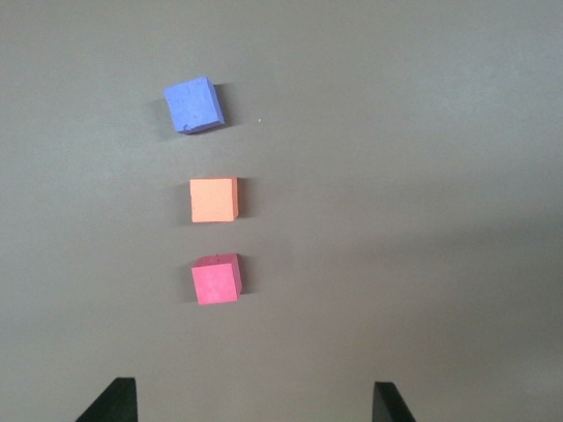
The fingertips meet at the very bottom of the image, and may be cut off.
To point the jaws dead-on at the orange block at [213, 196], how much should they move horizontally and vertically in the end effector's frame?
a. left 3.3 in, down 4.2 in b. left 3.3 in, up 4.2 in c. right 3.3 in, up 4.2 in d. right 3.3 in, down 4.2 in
b
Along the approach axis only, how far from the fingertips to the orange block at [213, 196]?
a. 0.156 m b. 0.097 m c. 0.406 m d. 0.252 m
c
